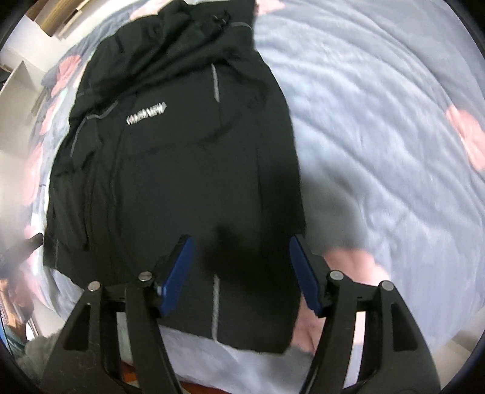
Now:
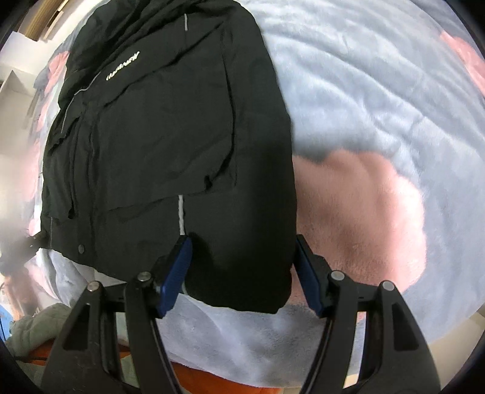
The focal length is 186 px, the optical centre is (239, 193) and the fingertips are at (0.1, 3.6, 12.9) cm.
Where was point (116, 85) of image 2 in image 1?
[140, 137]
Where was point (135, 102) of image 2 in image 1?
[165, 169]
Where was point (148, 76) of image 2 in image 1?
[180, 146]
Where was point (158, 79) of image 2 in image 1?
[191, 155]
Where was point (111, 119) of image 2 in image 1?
[137, 176]
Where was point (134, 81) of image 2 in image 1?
[163, 145]
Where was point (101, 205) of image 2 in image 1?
[126, 255]
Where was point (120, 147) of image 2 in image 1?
[148, 207]
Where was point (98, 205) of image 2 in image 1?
[122, 253]
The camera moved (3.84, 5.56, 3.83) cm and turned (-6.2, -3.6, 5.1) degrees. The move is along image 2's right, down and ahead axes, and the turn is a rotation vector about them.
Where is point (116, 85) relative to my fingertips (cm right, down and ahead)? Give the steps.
In image 1: (140, 137)
Lens distortion: too large to triangulate
Estimated depth ≈ 18.4 cm
Right of the camera ≈ -17.2 cm
Down from the camera ≈ -15.0 cm
From the fingertips = (right, down, depth) - fingertips = (-17.2, -15.0, 18.4) - (0.1, 3.6, 12.9) = (-17.3, -18.6, 5.5) cm
If I closed now, would that point be between the fingertips? no
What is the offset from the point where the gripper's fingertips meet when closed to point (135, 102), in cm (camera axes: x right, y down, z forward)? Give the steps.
In image 1: (165, 169)
Lens distortion: too large to triangulate
Estimated depth ≈ 16.6 cm
Right of the camera ≈ -11.7 cm
Down from the camera ≈ -10.1 cm
From the fingertips = (right, down, depth) - fingertips = (-11.7, -10.1, 16.6) - (0.1, 3.6, 12.9) = (-11.8, -13.7, 3.7) cm
If I closed now, would that point be between the fingertips? no
